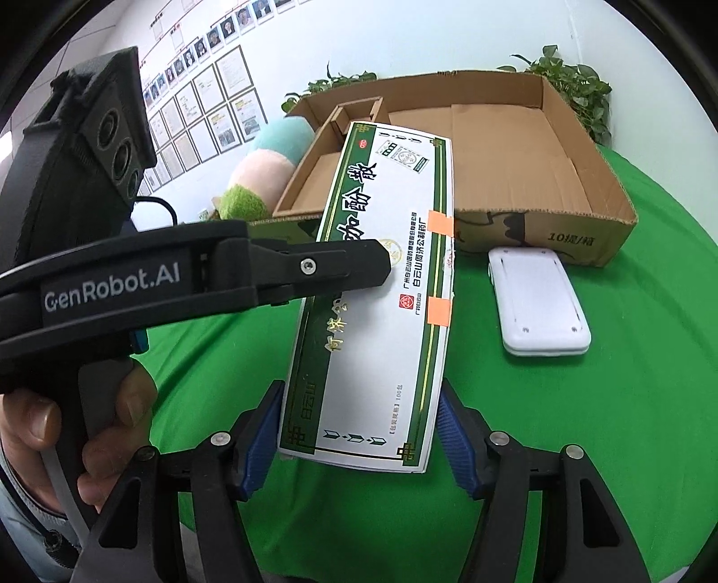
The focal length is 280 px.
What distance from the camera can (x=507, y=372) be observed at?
160 mm

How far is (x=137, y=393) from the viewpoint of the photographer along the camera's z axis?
83 millimetres

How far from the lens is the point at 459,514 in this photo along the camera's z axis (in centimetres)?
11.0

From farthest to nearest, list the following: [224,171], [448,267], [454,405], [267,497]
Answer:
[224,171], [267,497], [448,267], [454,405]

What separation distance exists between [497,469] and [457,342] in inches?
5.20

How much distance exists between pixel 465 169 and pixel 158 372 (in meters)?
0.42

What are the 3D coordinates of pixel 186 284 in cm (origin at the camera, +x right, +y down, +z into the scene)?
(-3.5, -0.6, 4.8)

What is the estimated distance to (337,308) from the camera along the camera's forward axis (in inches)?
4.27

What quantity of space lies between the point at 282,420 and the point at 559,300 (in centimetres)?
18.7

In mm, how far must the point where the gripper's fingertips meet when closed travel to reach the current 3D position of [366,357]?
31

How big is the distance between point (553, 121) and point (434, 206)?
39.2 centimetres

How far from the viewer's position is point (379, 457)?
9.5 centimetres

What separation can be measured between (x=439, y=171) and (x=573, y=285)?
0.548ft

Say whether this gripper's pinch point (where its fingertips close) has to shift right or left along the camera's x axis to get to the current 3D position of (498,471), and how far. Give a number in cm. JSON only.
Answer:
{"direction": "right", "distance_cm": 3.7}

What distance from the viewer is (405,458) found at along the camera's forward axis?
0.10m

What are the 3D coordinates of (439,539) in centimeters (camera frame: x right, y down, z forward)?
(4.2, 11.8, 10.3)

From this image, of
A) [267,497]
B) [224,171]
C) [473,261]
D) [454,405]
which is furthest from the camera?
[224,171]

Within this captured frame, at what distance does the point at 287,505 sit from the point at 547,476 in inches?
5.54

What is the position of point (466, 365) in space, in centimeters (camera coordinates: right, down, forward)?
(7.2, 3.6, 17.3)

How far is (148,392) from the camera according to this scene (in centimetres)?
8.9

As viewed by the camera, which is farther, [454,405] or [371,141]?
[371,141]

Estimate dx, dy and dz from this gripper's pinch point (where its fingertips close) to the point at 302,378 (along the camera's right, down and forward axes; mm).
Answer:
(-23, -11, -27)

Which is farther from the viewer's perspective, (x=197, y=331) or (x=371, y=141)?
(x=197, y=331)

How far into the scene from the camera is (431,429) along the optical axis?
0.322 ft

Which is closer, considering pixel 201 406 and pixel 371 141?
pixel 371 141

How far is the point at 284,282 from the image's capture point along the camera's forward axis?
7.7 centimetres

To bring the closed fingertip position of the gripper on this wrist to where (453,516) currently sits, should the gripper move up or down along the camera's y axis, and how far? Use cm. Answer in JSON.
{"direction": "down", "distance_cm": 7.2}
